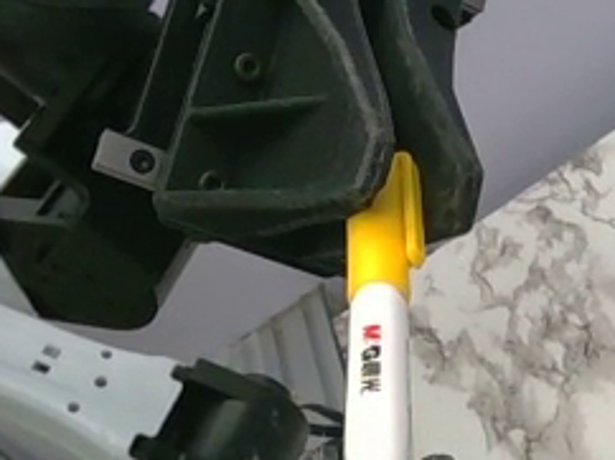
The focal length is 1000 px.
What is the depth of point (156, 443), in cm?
47.9
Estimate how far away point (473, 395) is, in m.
0.628
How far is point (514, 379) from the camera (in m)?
0.618
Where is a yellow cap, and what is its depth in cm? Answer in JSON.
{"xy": [385, 237], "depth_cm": 17.6}
